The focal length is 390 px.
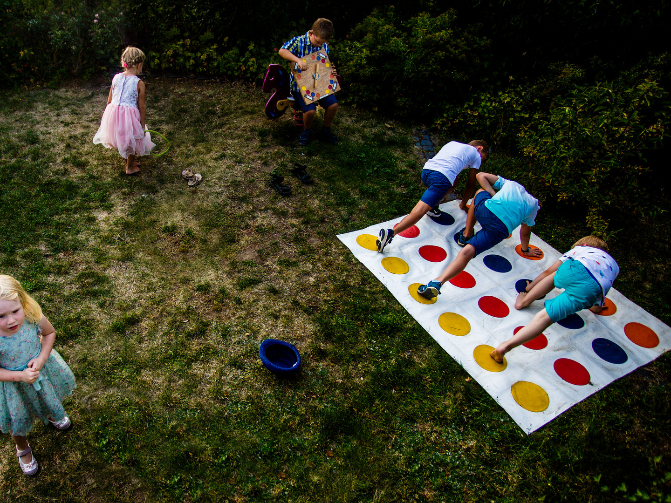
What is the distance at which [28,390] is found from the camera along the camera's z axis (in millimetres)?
2140

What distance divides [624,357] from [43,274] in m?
5.11

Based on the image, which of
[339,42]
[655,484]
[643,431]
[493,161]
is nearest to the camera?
[655,484]

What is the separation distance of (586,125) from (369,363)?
3.74 metres

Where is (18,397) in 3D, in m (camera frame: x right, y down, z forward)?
(-1.75, 0.80, 2.11)

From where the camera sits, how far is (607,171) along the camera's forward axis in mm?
4417

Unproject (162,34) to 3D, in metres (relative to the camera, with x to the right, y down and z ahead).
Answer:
(-2.95, -3.69, 6.58)

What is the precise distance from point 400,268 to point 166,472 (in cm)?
263

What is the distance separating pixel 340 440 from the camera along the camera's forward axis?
104 inches

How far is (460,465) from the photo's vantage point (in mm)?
2609

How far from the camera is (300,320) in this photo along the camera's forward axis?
3.35 meters

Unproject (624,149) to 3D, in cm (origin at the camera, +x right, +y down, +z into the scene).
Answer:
(316, -112, 439)

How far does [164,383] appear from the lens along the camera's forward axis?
279 cm

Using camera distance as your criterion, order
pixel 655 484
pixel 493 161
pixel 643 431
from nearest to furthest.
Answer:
pixel 655 484, pixel 643 431, pixel 493 161

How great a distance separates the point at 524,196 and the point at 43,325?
366cm

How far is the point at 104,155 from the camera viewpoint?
4875 mm

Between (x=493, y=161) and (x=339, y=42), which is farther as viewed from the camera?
(x=339, y=42)

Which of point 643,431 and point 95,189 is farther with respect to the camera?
point 95,189

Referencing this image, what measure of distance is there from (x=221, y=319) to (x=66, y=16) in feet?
20.7

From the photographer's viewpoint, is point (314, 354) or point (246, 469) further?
point (314, 354)

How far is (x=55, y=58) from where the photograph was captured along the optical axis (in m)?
6.14

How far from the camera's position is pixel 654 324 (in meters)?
3.78

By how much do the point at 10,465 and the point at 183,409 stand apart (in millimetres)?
1006
